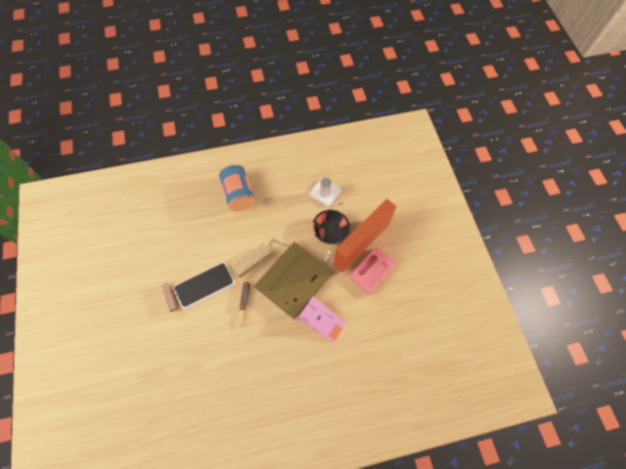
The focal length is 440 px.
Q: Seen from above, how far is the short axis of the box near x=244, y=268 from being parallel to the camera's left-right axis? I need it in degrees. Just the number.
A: 48
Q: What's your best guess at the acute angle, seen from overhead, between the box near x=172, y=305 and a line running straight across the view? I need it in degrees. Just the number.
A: 66
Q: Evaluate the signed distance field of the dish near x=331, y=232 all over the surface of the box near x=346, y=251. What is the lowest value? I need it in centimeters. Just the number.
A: 1.9
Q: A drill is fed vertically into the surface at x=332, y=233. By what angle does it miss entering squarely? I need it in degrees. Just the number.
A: 0
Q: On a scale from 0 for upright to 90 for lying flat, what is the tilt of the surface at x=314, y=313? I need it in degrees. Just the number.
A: 66
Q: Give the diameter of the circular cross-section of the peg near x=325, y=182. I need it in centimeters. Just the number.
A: 3.1
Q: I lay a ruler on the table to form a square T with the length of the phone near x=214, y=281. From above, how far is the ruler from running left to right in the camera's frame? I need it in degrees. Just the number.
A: 59
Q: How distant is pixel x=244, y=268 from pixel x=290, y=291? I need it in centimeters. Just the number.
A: 13.4
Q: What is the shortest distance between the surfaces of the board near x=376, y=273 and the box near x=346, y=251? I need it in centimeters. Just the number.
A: 1.7
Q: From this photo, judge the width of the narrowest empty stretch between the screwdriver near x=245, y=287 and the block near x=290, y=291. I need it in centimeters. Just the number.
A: 1.3
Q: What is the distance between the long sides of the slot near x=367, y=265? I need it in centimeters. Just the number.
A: 2.0
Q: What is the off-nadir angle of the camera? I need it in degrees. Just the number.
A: 24
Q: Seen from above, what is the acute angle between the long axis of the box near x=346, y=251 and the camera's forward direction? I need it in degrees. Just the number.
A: 41
